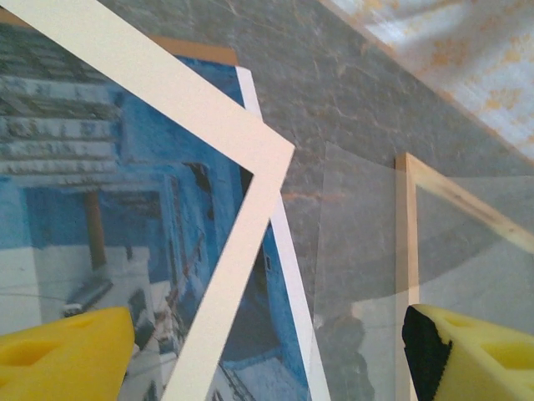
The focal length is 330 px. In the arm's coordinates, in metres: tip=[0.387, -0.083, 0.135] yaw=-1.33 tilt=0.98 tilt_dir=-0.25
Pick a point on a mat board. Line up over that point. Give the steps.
Mat board: at (168, 83)
Spot straight below the gripper: (150, 327)
Gap right in the image ≈ -0.008 m (measured in the arm's xy plane; from this camera angle, the point appears right of the landing spot)
Gap up in the image ≈ 0.168 m
Image right, in the arm's axes = (cos(yaw), sin(yaw)) = (cos(-1.33), sin(-1.33)) = (0.238, -0.971)
Image up, in the arm's axes = (-sin(yaw), cos(yaw)) = (0.971, 0.238)
Move = gap right × image right + gap up × image up = -0.008 × (0.238, -0.971) + 0.168 × (0.971, 0.238) = (0.161, 0.048) m
New position = tip + move = (0.387, -0.083) + (0.161, 0.048) = (0.548, -0.035) m
Distance to move = √(0.161² + 0.048²) = 0.168 m
Already lined up (within 0.02 m)? 0.168 ≥ 0.02, so no
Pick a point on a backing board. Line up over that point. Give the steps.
Backing board: at (196, 49)
Spot straight below the gripper: (150, 327)
Gap right in the image ≈ 0.011 m
Gap up in the image ≈ 0.212 m
Image right, in the arm's axes = (cos(yaw), sin(yaw)) = (cos(-1.33), sin(-1.33)) = (0.238, -0.971)
Image up, in the arm's axes = (-sin(yaw), cos(yaw)) = (0.971, 0.238)
Move = gap right × image right + gap up × image up = 0.011 × (0.238, -0.971) + 0.212 × (0.971, 0.238) = (0.208, 0.040) m
New position = tip + move = (0.387, -0.083) + (0.208, 0.040) = (0.595, -0.043) m
Distance to move = √(0.208² + 0.040²) = 0.212 m
Already lined up (within 0.02 m)? 0.212 ≥ 0.02, so no
